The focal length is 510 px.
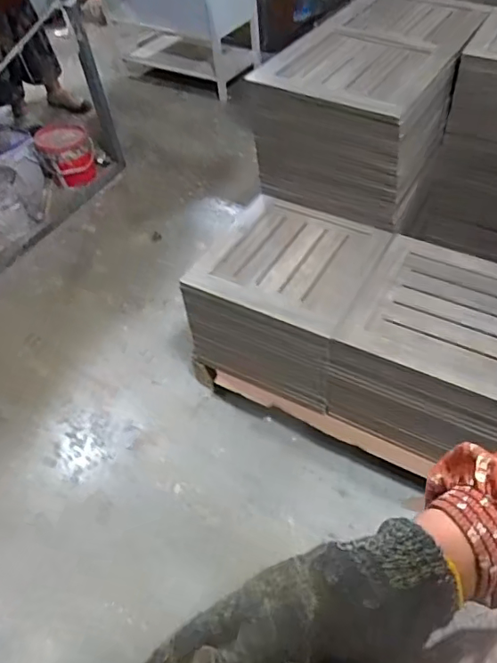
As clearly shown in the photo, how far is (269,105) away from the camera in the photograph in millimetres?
1115

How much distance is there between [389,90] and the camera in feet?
4.001

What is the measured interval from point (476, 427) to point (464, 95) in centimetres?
85.3

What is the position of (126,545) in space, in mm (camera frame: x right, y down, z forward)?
(-262, 483, 1218)

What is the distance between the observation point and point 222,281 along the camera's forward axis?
115.6 centimetres

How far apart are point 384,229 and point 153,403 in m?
0.794

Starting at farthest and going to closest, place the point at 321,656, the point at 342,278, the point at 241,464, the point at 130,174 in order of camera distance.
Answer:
the point at 130,174 → the point at 241,464 → the point at 342,278 → the point at 321,656

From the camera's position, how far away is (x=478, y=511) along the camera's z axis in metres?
0.268

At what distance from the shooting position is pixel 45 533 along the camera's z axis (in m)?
1.231

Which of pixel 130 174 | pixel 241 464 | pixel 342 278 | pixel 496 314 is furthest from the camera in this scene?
pixel 130 174

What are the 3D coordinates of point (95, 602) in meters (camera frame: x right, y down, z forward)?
(-0.315, 0.579, 1.168)

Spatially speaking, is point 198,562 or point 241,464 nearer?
point 198,562

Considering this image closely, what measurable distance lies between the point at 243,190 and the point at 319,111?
3.444 ft

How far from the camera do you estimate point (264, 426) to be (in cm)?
140.4

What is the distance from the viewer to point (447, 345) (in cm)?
100.3

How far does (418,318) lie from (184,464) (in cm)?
69.9

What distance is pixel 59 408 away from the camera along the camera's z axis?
148.1 centimetres

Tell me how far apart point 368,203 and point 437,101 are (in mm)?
347

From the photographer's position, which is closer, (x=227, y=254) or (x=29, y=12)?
(x=227, y=254)

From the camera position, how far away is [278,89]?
1105 millimetres

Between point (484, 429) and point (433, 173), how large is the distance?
2.752 feet

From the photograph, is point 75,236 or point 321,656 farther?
point 75,236

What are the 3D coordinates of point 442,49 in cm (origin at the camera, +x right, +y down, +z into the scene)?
(49.7, -71.8, 123.2)
